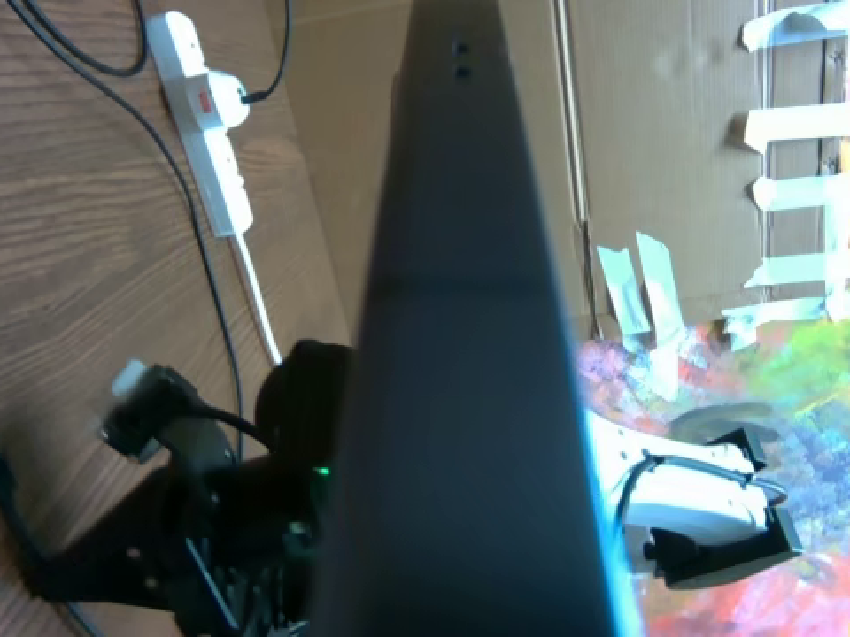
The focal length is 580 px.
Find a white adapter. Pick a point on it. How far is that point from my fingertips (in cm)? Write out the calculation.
Where the fingertips would meet: pixel (447, 522), depth ≈ 9.5 cm
White adapter: pixel (206, 91), depth ≈ 51.5 cm
Forward = object depth - fingertip depth = 51.5 - 9.5 = 42.0 cm
Right of the fingertips ≈ -22.1 cm
Down from the fingertips ≈ -23.9 cm
Straight-line distance = √(forward² + right² + down²) = √(42.0² + (-22.1)² + (-23.9)²) = 53.1 cm
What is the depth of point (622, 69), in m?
0.906
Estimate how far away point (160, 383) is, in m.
0.288
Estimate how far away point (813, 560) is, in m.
1.275
